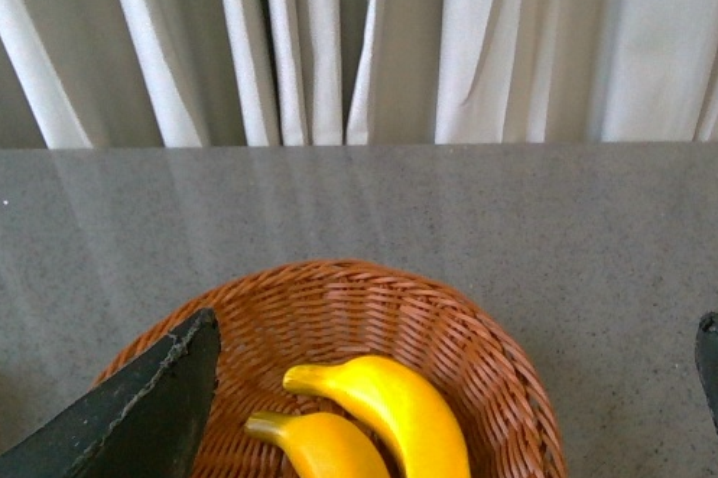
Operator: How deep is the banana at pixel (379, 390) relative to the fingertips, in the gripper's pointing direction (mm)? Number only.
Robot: 141
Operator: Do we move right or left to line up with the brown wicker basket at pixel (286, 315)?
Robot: left
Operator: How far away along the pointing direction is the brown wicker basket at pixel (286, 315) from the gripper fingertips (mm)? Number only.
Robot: 206
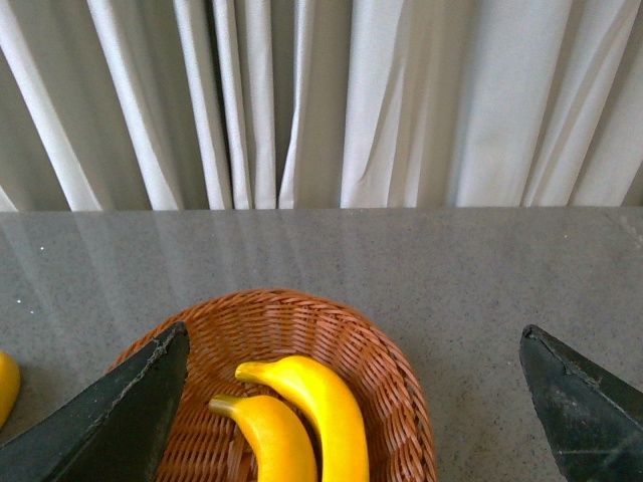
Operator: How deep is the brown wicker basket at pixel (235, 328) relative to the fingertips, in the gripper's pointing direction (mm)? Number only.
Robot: 204
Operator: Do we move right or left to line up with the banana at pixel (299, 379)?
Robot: left
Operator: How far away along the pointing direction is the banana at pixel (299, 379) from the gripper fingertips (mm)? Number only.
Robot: 141
